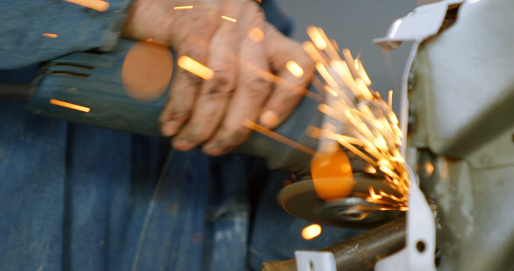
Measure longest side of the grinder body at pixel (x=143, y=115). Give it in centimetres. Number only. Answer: 26.5
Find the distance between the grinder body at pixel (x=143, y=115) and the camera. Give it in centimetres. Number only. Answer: 78.8
